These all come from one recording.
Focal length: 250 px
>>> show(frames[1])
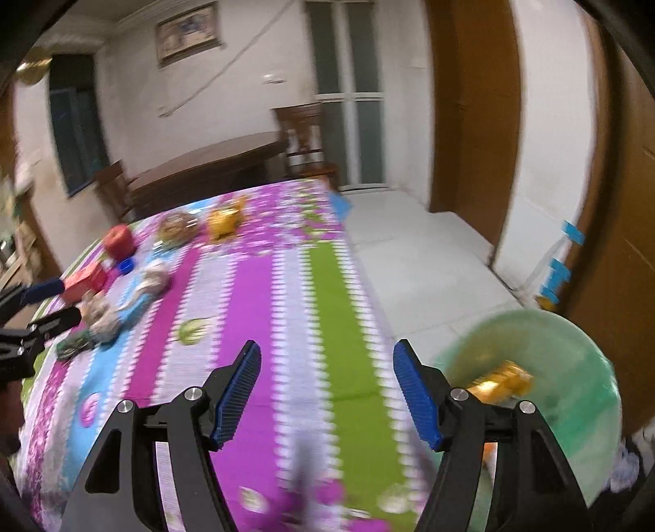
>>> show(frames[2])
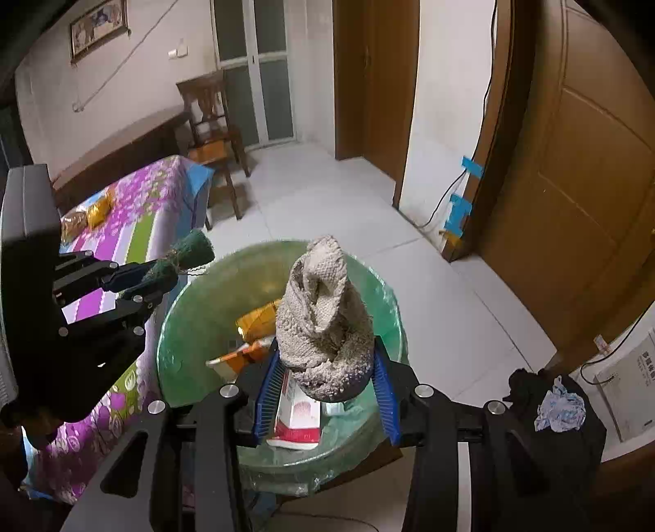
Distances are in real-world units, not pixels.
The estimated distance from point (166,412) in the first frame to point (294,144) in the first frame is 93.7 inches.
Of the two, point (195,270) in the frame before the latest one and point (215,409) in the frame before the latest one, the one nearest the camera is point (215,409) in the frame before the latest one.
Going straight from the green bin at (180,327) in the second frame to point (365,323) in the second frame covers 9.0 inches.
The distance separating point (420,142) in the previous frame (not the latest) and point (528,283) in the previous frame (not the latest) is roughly 60.6 inches.
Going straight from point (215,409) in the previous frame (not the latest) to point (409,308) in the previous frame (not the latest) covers 49.6 inches.
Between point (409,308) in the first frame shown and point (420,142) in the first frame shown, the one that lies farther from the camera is point (420,142) in the first frame shown.
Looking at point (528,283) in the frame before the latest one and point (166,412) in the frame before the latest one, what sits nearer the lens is point (166,412) in the frame before the latest one.
